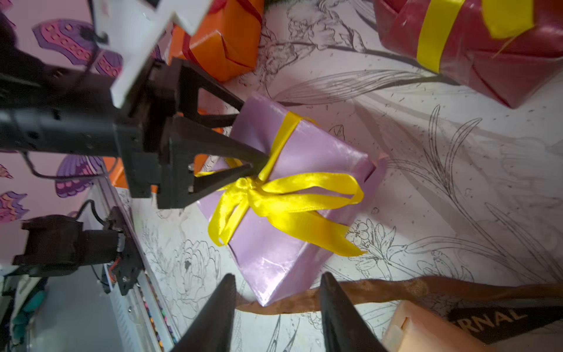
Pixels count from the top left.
How far does the yellow ribbon seen at column 288, row 209 lie from the point of view of this shot, in cm? Just the number.
14
How far should the end effector advance along its axis to be level with the lilac gift box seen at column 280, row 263, in cm? Just the number.
4
Determine whether the gripper is lined up with the lilac gift box to a tolerance of 2 centimeters. (yes/no)
No.
